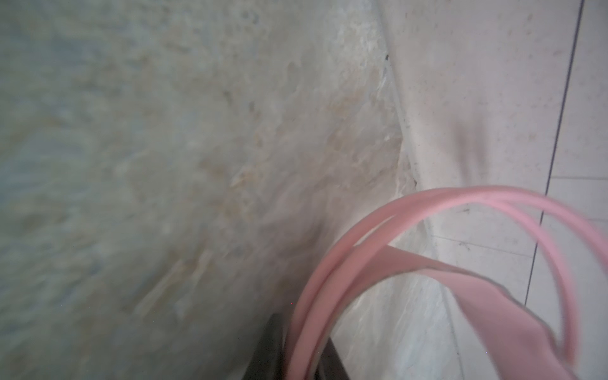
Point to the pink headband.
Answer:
(313, 289)

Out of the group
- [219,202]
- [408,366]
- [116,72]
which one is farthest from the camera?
[408,366]

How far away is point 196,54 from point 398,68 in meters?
0.156

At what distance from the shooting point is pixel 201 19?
0.204 ft

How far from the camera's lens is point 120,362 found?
0.061m

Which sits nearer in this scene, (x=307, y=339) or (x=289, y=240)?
(x=307, y=339)

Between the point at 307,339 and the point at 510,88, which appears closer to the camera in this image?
the point at 307,339

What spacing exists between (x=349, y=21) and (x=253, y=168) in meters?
0.082

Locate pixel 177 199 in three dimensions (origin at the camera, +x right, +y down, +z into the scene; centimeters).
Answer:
(-3.5, -0.1, 6.5)

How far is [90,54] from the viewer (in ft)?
0.162

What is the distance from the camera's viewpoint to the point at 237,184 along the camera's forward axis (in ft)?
0.251

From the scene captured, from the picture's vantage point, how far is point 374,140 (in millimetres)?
126

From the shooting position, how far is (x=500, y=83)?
0.133 m

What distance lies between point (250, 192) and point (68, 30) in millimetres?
57

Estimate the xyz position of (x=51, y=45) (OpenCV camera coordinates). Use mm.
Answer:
(-52, -32, 46)

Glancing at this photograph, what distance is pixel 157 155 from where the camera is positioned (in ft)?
0.198

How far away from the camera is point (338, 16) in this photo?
0.313ft

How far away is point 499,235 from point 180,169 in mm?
282
